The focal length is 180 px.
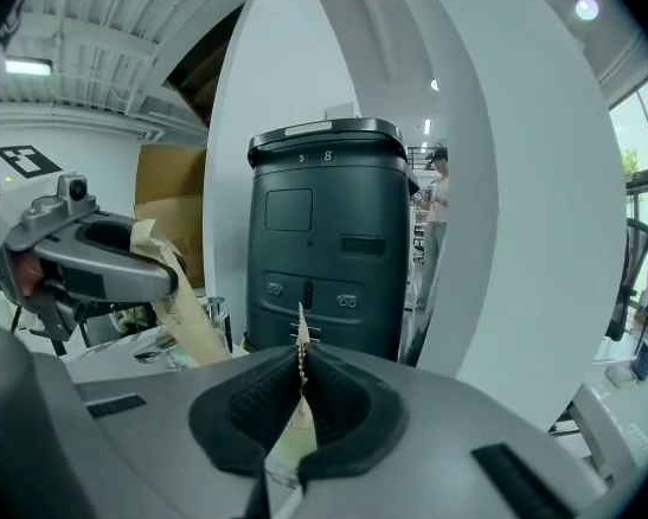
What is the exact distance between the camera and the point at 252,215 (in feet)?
1.886

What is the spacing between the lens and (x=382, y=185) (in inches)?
17.83

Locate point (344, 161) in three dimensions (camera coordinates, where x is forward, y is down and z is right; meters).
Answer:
(0.455, -0.271, 0.060)

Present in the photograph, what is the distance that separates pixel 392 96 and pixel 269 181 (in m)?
4.592

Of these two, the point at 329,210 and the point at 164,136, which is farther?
the point at 164,136

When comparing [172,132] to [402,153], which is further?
[172,132]

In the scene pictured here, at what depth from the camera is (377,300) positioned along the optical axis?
1.622ft

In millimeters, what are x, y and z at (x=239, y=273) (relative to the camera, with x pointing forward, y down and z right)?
(778, 67, -394)

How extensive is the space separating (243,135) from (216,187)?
1.016 ft

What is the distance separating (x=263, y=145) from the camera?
18.32 inches

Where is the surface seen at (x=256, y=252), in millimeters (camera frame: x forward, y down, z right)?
(574, -21, -229)

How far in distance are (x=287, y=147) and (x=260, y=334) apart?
65.5 centimetres

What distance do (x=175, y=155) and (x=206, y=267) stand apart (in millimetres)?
506

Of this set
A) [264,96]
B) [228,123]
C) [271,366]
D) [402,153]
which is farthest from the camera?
[264,96]

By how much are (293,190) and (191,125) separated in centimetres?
356.7

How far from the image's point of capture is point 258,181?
21.56 inches

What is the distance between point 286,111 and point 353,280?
1140mm

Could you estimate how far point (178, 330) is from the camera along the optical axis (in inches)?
4.68

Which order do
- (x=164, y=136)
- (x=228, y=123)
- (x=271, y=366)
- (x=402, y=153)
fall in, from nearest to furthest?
(x=271, y=366) < (x=402, y=153) < (x=228, y=123) < (x=164, y=136)

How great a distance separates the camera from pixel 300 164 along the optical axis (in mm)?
486

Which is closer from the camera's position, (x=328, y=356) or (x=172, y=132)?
(x=328, y=356)

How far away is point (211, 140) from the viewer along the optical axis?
23.44 inches

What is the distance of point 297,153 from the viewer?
482 millimetres
